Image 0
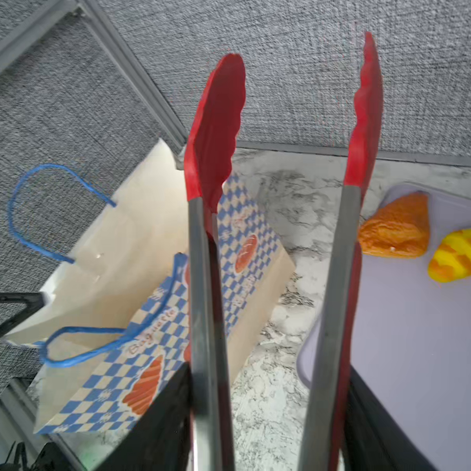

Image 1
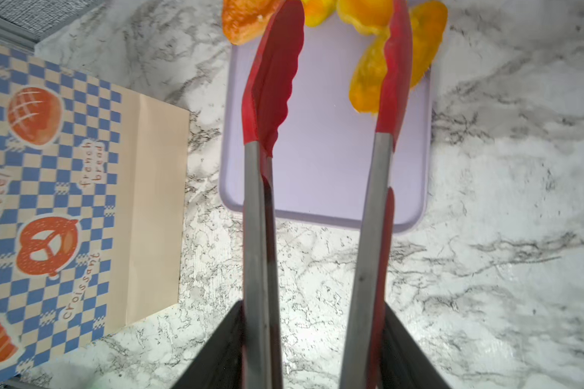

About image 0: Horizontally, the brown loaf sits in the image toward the right.
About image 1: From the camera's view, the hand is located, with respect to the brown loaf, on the right.
